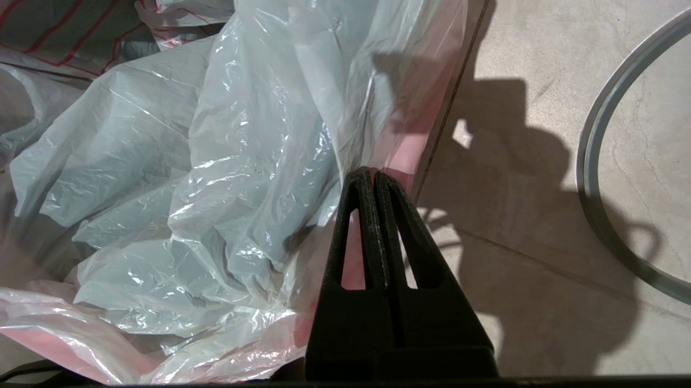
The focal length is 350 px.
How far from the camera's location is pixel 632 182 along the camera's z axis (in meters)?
0.297

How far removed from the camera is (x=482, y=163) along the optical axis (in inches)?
13.41

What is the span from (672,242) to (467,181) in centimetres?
17.4

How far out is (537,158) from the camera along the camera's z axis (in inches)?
12.65

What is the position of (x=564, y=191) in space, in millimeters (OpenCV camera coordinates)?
(200, -4, 318)

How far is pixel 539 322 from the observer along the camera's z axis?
34.6 cm

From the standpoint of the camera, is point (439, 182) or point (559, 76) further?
point (439, 182)

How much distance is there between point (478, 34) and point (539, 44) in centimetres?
5.3

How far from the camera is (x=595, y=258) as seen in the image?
12.52 inches

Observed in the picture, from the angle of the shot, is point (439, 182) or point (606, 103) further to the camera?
point (439, 182)

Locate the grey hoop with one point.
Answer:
(594, 177)

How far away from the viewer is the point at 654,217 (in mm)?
296

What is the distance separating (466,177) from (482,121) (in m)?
0.056

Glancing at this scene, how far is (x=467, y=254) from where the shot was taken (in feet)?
1.188

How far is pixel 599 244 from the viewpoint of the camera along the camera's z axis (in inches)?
12.39

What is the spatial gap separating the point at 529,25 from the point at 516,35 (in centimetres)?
1.2

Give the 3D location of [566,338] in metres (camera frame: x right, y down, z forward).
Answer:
(0.215, 0.140, 0.339)
